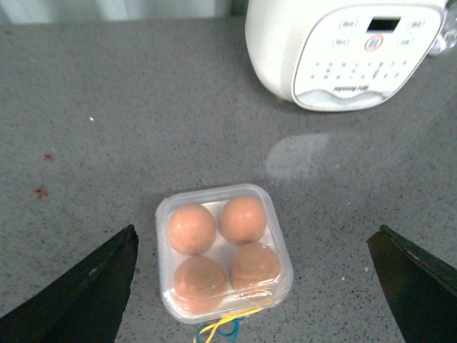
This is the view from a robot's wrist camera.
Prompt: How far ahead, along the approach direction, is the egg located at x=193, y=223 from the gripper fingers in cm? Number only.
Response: 9.8

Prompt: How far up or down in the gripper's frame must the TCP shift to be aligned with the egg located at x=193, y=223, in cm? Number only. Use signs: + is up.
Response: -7.5

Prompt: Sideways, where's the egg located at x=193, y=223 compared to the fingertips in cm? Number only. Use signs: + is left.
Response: +3.6

